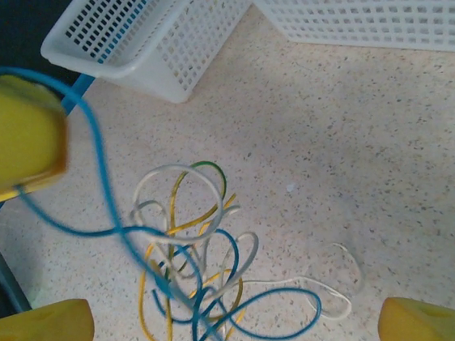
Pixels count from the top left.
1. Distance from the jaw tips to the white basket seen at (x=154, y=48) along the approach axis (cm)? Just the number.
28.4
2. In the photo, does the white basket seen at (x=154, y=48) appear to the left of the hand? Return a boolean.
true
